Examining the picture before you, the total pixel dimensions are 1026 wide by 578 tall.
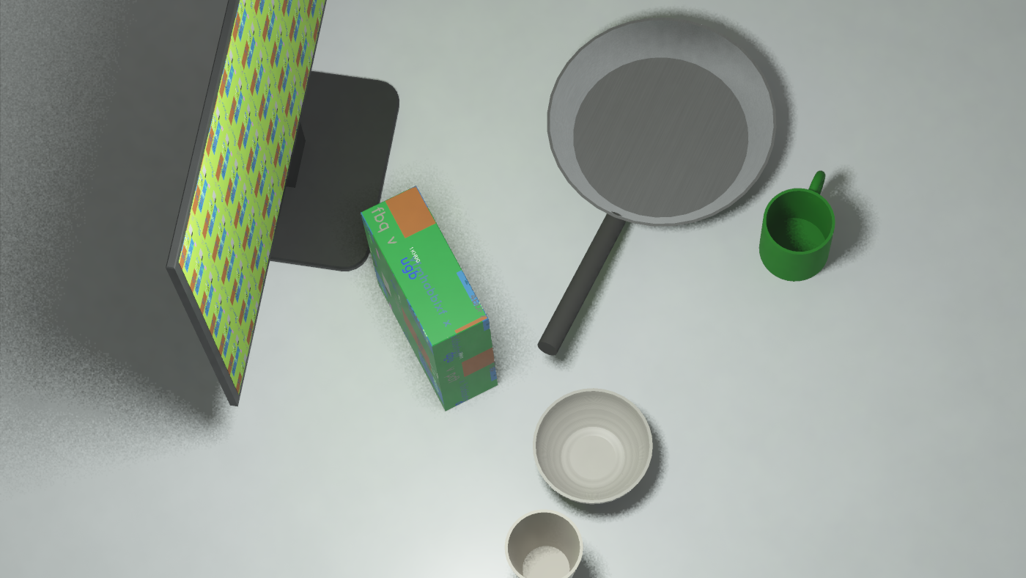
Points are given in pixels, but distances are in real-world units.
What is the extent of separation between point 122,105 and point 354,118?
25.4 cm

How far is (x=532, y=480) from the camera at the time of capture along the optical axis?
2499 mm

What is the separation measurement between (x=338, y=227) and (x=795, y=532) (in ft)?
1.88

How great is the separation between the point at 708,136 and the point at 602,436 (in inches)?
13.84

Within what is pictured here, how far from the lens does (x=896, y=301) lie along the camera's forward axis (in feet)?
8.37

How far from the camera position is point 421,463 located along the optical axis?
2.51 metres

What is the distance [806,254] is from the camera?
2.49 meters

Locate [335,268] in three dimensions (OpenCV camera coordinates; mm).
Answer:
(-186, -21, 2581)

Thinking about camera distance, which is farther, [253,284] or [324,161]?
[324,161]

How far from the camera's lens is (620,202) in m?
2.60

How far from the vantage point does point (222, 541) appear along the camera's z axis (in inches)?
97.97

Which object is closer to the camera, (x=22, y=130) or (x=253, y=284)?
(x=253, y=284)

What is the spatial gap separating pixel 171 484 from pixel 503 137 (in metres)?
0.51

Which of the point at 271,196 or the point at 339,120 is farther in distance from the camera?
the point at 339,120

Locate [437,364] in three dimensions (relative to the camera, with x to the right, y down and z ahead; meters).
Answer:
(-0.073, 0.073, 2.394)

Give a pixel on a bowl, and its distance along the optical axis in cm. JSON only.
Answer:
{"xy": [592, 446], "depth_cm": 250.5}

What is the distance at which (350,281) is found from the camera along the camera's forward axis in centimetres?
258.3

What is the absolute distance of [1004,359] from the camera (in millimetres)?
2525

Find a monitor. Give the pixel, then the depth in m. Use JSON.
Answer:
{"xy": [273, 174], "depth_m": 2.436}
